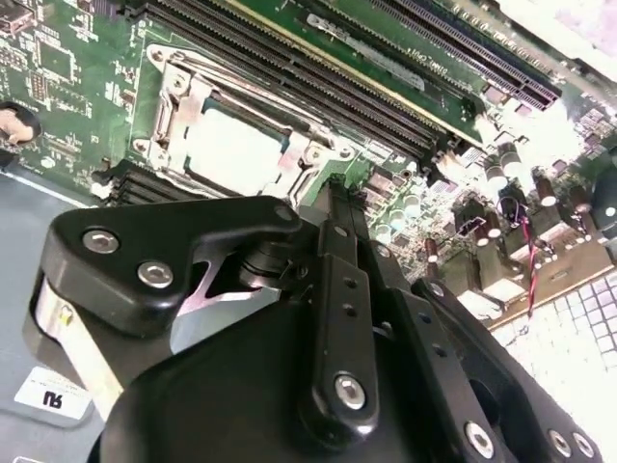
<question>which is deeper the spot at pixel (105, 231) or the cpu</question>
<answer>The cpu.</answer>
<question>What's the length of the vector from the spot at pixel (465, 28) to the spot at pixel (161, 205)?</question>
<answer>About 4.6 inches.</answer>
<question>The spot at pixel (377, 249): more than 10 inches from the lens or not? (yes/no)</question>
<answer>No.</answer>
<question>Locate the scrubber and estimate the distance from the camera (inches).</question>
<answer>Scrubber not visible.</answer>
